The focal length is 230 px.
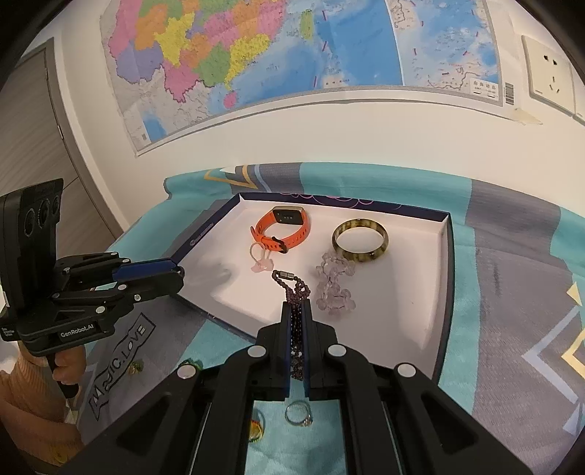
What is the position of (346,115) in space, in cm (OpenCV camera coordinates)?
(7.1, -18.6, 25.6)

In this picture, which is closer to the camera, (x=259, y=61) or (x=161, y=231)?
(x=259, y=61)

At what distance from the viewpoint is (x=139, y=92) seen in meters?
0.368

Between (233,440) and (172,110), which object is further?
(172,110)

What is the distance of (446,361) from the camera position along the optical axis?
12.7 centimetres

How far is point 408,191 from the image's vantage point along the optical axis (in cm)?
26.3

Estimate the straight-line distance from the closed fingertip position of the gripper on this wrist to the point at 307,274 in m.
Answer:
0.096

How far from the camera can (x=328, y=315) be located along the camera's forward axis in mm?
185

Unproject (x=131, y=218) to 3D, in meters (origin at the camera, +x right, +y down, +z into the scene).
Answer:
(-0.940, -0.199, 1.041)

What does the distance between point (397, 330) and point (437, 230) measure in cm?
12.9

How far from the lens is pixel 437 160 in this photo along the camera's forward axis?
233 mm

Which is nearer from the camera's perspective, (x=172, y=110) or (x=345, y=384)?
(x=345, y=384)

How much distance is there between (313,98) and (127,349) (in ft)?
1.341

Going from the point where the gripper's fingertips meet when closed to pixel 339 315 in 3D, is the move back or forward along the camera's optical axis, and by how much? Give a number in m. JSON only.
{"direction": "forward", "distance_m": 0.054}

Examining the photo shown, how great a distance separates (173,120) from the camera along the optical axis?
0.397 meters

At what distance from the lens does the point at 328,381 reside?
0.066m

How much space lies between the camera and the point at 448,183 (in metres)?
0.230

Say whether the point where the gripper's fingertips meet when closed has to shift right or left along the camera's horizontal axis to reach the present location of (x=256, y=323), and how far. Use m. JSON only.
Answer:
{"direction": "left", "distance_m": 0.035}

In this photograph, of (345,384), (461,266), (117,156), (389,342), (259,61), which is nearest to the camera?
(345,384)

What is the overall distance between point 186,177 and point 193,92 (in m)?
0.216

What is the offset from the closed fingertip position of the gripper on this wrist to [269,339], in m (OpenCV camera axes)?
(-0.011, 0.000, -0.041)

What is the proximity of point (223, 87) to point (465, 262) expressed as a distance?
435mm

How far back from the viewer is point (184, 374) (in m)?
0.061

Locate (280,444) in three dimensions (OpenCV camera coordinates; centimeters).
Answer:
(-1.0, 13.6, 11.5)

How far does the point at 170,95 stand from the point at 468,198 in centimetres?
58.2

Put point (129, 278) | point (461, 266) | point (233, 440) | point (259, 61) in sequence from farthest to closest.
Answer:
point (259, 61) → point (461, 266) → point (129, 278) → point (233, 440)

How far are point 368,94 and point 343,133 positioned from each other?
70 millimetres
